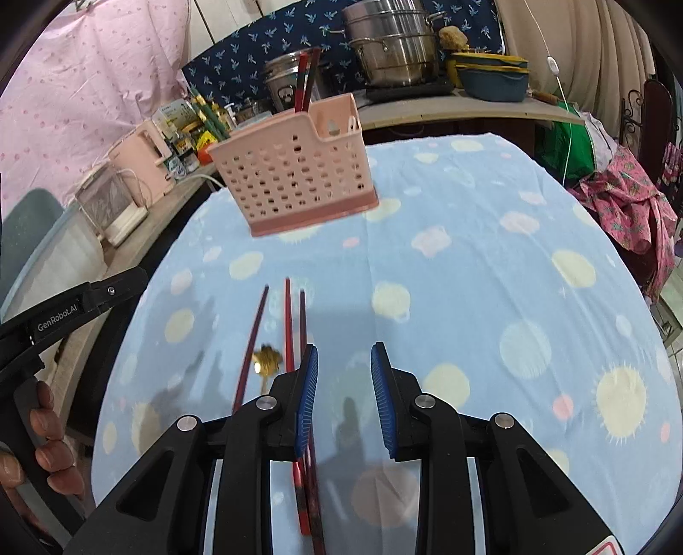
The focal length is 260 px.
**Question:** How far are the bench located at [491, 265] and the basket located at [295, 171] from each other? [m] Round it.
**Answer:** 0.24 m

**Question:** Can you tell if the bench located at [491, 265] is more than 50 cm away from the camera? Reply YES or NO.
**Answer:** NO

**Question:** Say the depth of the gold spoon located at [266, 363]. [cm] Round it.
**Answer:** 21 cm

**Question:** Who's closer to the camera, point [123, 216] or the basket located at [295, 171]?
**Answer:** The basket located at [295, 171]

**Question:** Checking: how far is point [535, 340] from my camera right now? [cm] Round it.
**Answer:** 16 cm

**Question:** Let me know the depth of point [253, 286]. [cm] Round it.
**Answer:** 29 cm

